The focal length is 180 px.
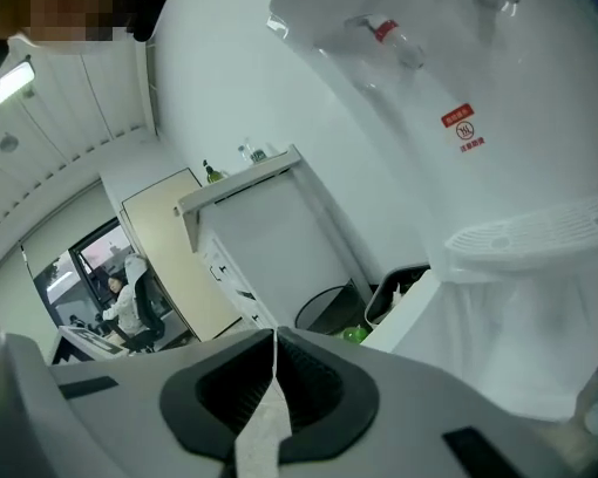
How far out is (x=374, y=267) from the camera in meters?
0.732

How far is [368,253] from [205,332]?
164.5 cm

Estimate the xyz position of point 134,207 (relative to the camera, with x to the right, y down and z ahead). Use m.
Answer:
(-1.709, -0.334, 1.376)

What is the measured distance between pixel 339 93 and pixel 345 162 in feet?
1.367

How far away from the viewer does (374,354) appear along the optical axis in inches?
2.79

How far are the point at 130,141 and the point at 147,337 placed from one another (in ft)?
8.065

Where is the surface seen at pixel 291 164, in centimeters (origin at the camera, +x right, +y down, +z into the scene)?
(-2.6, -29.5, 66.9)

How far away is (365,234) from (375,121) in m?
0.547

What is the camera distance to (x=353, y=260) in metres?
0.764

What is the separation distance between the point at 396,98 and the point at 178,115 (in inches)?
68.02

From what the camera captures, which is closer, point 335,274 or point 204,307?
point 335,274

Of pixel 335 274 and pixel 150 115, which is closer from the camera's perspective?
pixel 335 274

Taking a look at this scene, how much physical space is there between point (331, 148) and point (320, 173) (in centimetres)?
11.3

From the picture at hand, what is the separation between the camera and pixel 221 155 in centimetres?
104.0

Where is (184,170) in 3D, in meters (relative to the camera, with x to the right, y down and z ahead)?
(-1.277, -0.790, 1.679)

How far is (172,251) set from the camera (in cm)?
148.2

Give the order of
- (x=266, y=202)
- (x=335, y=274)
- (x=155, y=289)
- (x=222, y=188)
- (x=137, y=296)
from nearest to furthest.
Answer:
1. (x=222, y=188)
2. (x=266, y=202)
3. (x=335, y=274)
4. (x=137, y=296)
5. (x=155, y=289)

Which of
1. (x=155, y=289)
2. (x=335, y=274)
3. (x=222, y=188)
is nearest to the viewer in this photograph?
(x=222, y=188)

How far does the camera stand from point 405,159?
0.178 m

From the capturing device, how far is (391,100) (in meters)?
0.159

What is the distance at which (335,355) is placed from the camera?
2.80 inches

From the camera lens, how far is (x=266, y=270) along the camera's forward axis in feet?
1.918

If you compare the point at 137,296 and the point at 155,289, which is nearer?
the point at 137,296
